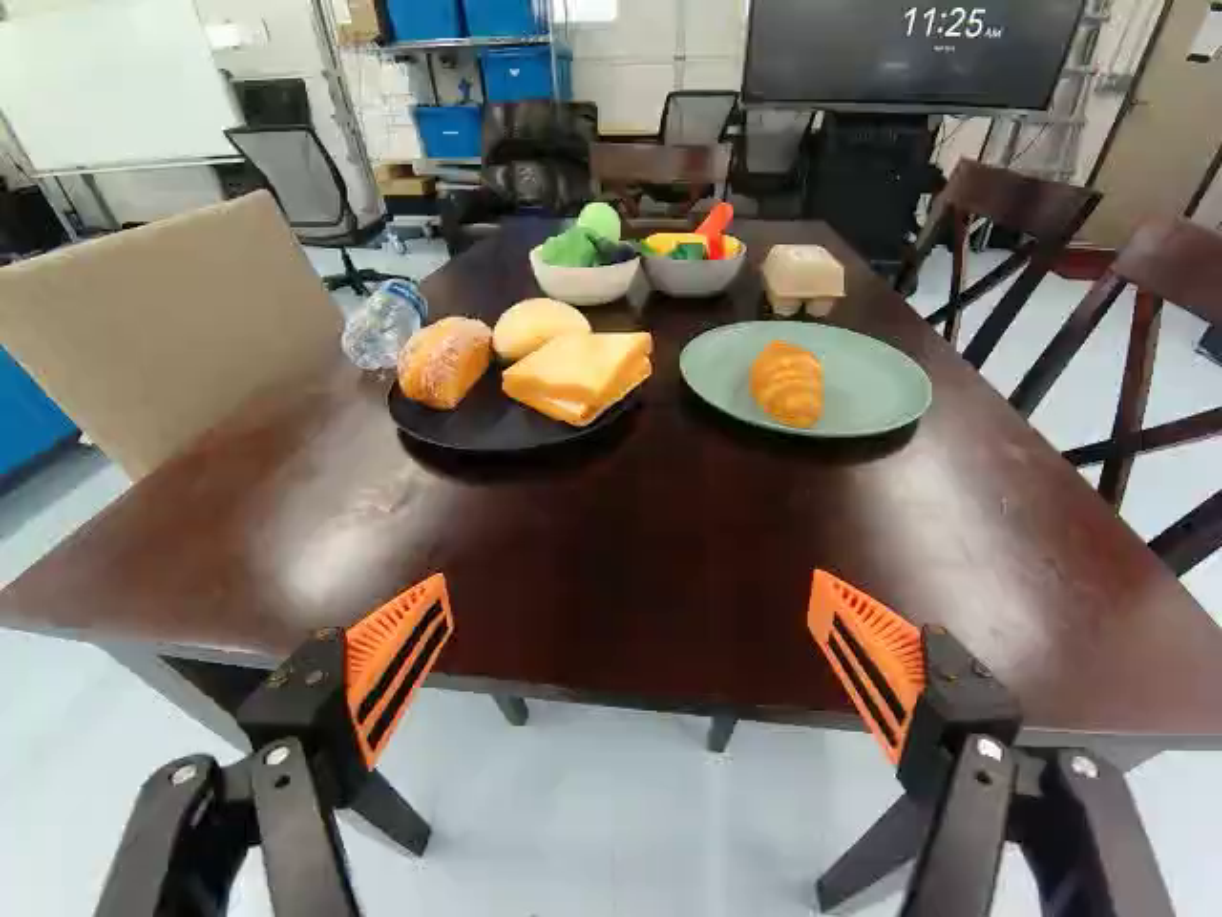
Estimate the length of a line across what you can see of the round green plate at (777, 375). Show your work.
Real span ≈ 25.1 cm
Opposite edges: (679, 366), (930, 391)
Span in the image = √((930 − 679)² + (391 − 366)²) = 252 px
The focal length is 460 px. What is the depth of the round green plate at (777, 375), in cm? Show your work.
Distance = focal length × real span / span in the image = 460 × 25.1 / 252 = 45.8 cm
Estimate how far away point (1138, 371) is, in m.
0.552
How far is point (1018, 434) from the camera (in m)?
0.415
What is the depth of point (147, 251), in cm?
56.8
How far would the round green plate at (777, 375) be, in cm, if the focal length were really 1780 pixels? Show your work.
Distance = focal length × real span / span in the image = 1780 × 25.1 / 252 = 177.3 cm
